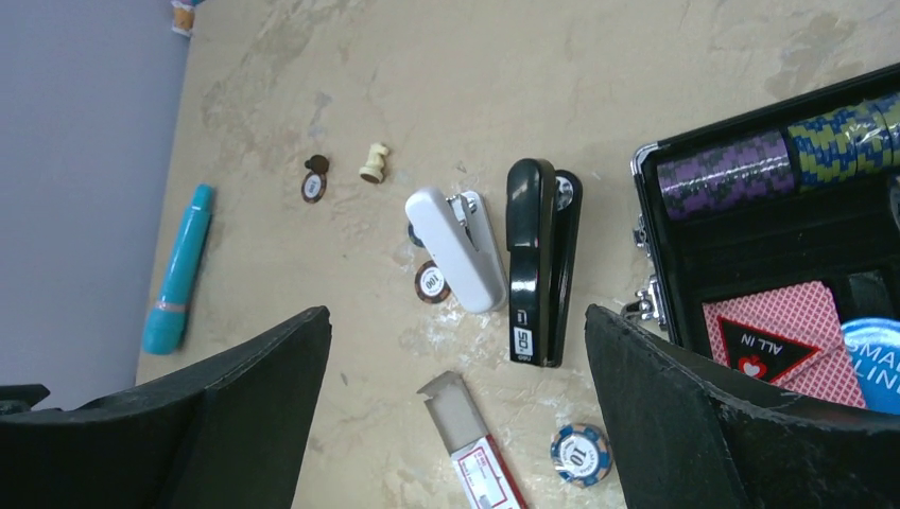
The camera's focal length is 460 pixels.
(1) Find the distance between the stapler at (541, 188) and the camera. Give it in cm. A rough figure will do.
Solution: Looks like 30cm.
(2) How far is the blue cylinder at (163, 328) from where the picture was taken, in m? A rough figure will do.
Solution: Close to 0.60m.
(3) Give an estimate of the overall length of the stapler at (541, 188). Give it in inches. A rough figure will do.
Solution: around 5in
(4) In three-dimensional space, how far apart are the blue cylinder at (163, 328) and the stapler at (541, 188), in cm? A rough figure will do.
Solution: ~55cm
